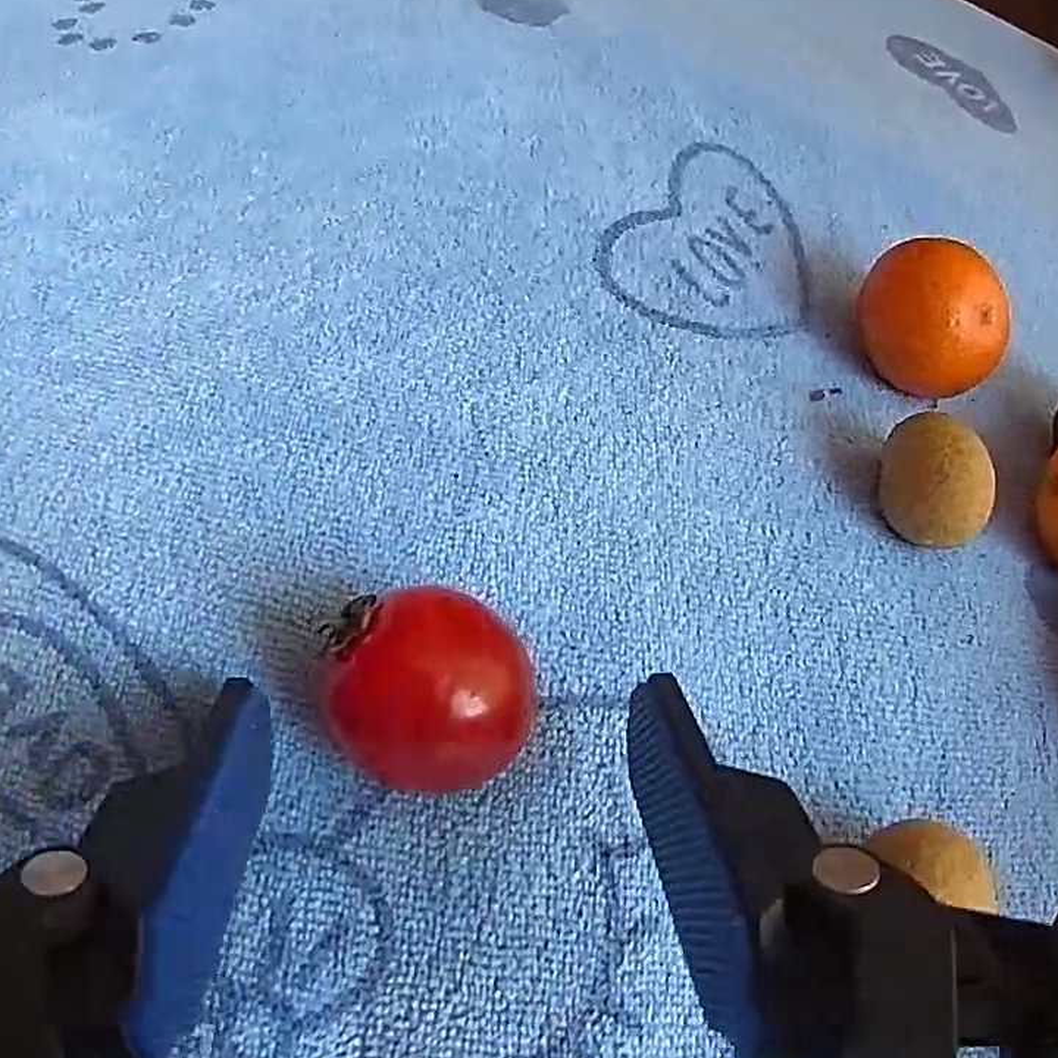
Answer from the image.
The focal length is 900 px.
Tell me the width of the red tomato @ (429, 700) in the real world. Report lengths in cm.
roughly 2.9 cm
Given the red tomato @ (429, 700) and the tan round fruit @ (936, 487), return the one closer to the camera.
The red tomato is closer to the camera.
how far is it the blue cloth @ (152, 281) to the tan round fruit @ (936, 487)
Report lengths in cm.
About 16.4 cm, straight-line.
